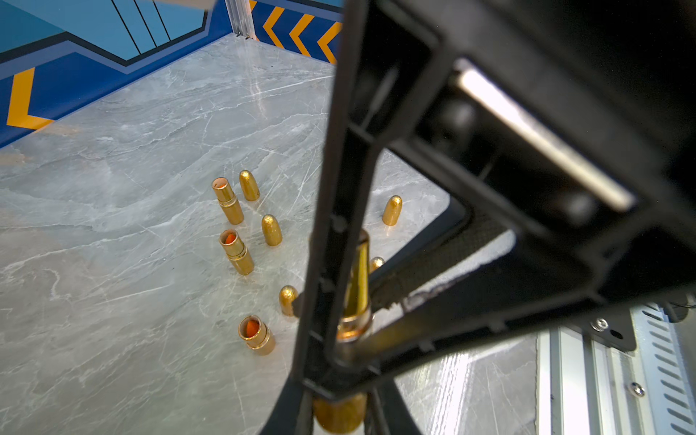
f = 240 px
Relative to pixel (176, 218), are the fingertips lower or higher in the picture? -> lower
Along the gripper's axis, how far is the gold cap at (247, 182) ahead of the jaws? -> roughly 21.6 cm
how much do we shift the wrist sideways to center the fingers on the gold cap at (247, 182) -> 11.2 cm to the left
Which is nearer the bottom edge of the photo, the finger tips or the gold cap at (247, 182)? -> the finger tips
